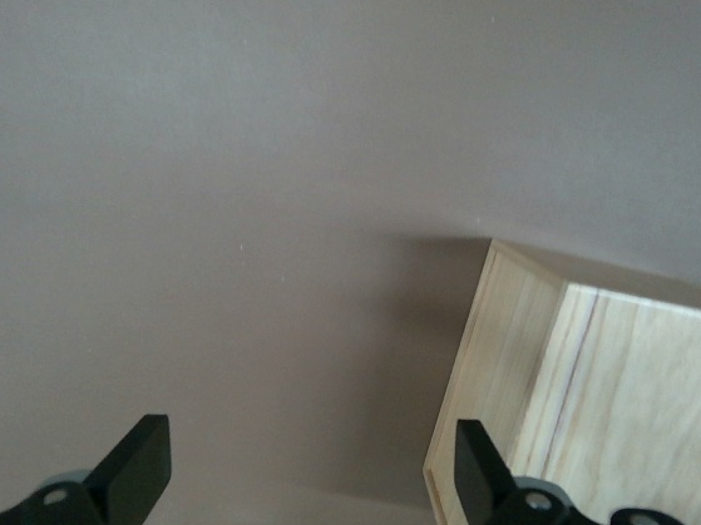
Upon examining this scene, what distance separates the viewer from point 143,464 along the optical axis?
0.432ft

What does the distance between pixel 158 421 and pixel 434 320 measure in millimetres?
528

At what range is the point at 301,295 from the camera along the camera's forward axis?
63.2 centimetres

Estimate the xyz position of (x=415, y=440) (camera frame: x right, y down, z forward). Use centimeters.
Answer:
(9.2, 25.1, 68.4)

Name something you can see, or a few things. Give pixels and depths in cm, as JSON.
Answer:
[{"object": "box", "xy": [603, 410], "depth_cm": 44.5}]

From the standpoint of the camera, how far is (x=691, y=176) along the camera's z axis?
0.615 m

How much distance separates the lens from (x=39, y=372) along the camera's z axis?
25.36 inches

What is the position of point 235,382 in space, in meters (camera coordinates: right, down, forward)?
(-0.157, 0.163, 0.657)

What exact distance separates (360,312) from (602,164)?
0.357 metres

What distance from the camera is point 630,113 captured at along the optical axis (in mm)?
596

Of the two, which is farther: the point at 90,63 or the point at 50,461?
the point at 50,461

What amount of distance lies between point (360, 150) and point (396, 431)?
1.268 feet

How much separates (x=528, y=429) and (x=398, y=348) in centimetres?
23.2

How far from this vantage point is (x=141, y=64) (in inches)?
22.24

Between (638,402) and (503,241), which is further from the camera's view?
(503,241)

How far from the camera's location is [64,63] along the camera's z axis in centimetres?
56.2

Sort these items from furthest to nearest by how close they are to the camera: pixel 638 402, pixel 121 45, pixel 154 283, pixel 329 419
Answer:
pixel 329 419 → pixel 154 283 → pixel 121 45 → pixel 638 402

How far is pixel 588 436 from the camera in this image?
1.478 feet
